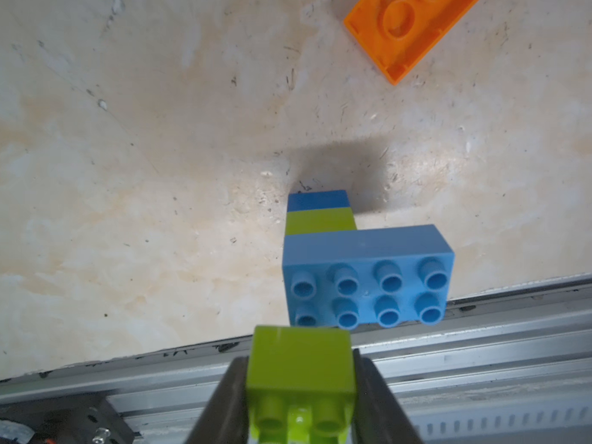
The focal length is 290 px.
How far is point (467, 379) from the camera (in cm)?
21.1
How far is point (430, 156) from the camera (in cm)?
14.2
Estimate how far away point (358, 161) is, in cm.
14.4
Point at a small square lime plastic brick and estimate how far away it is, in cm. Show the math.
Pixel: (301, 389)
Edge pixels: (246, 384), (355, 387)
Span in pixels = sqrt((355 - 246)**2 + (387 - 384)**2) = 109 px
Real span ~ 3.0 cm
Depth = focal length * real span / span in pixels = 290 * 3.0 / 109 = 8.0 cm
